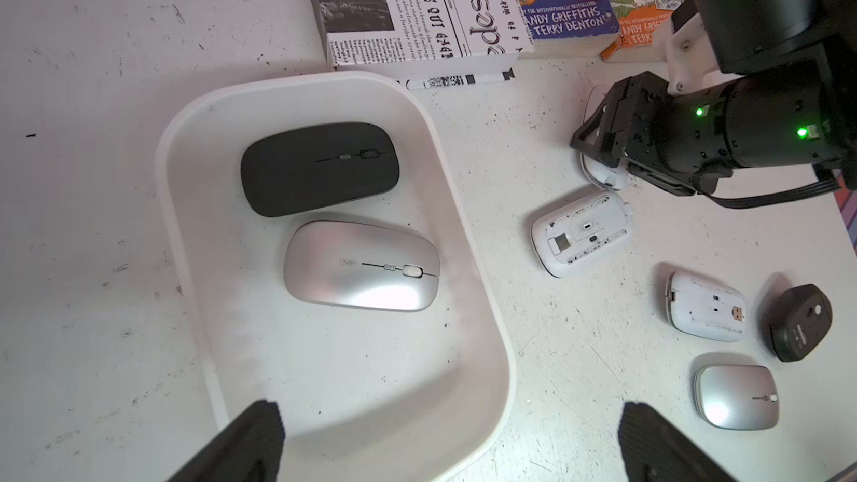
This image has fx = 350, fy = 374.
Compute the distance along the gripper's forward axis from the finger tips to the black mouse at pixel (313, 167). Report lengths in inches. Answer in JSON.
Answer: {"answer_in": 7.2}
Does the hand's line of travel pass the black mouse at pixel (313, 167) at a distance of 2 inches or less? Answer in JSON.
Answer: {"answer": false}
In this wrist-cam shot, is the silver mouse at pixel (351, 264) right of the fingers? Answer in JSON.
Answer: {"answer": false}
